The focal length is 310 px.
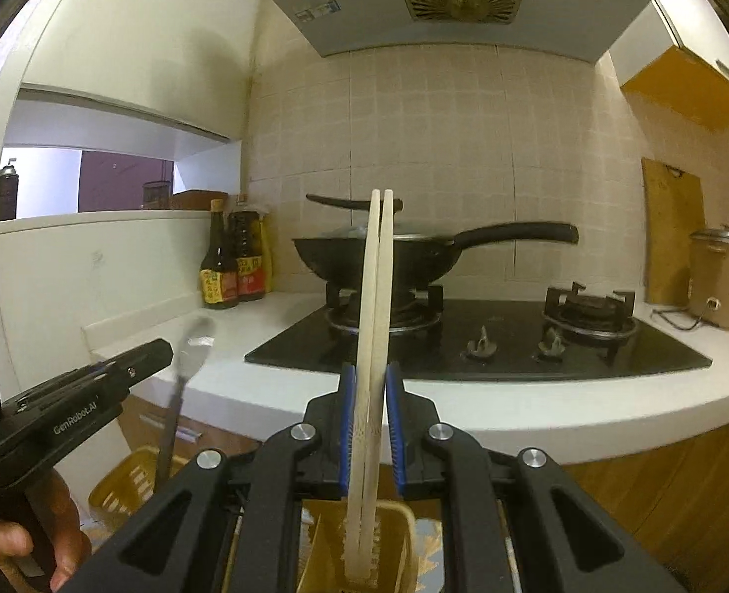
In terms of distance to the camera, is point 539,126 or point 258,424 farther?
point 539,126

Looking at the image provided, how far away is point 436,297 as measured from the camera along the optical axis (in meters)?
0.557

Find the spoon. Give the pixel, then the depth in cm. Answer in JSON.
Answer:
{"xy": [185, 365], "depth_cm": 37.5}

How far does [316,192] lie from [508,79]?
2.229 ft

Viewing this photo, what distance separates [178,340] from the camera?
1.565 ft

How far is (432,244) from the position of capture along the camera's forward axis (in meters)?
0.424

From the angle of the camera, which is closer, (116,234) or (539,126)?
(116,234)

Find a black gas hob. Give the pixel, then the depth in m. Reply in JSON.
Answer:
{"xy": [472, 345], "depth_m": 0.378}

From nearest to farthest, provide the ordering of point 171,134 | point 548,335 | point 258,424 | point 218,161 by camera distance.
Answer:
point 258,424 → point 548,335 → point 171,134 → point 218,161

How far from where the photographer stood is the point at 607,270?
682 millimetres

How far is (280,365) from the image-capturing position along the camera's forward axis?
38.3 centimetres

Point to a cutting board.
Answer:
(672, 225)

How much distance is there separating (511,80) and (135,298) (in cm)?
112.4

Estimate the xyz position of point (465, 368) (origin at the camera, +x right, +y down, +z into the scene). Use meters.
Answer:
(0.122, 0.087, 0.346)

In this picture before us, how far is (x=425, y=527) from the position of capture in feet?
0.779

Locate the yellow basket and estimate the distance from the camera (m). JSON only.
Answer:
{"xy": [402, 518], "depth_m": 0.125}

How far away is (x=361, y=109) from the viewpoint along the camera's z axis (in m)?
0.770

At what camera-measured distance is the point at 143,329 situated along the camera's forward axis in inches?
20.78

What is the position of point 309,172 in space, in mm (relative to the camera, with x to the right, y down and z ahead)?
(-164, -371, 845)

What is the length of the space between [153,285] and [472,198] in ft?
2.723

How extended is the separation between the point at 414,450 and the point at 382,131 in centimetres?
86.5
